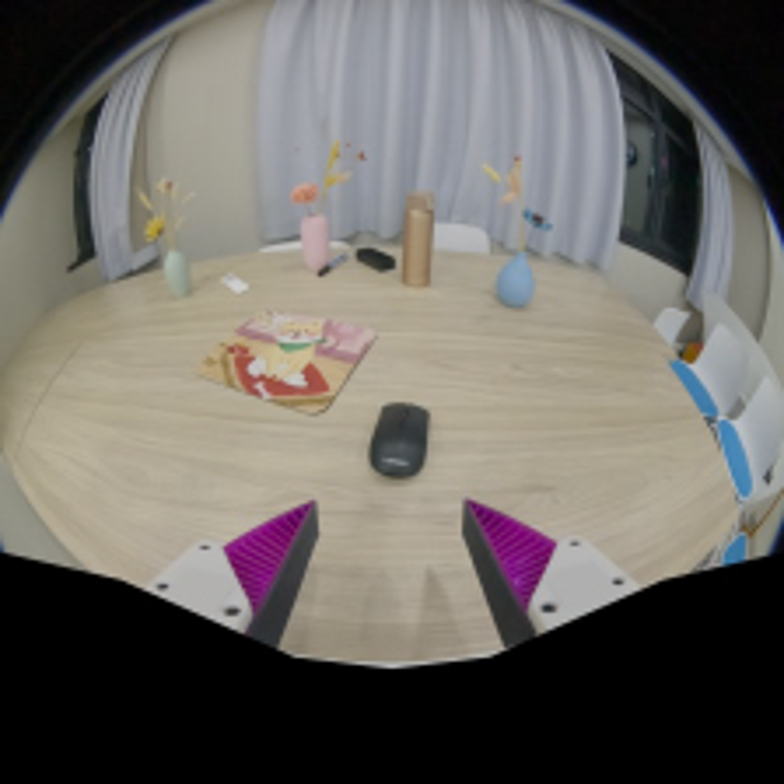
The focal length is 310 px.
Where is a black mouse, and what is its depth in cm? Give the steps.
Pixel: (397, 446)
Edges: (375, 434), (423, 444)
Size in pixels = sqrt((423 - 375)^2 + (444 - 434)^2) = 49 px
Physical size ≈ 5.1 cm
Distance = focal length * physical size / size in pixels = 310 * 5.1 / 49 = 32.3 cm
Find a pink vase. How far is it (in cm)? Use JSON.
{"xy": [313, 229], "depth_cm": 64.0}
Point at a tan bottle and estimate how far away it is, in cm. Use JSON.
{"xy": [418, 236], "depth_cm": 58.1}
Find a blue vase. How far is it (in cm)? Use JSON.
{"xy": [516, 285], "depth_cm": 56.9}
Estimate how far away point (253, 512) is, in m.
0.274
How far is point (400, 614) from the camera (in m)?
0.212
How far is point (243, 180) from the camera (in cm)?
101.0
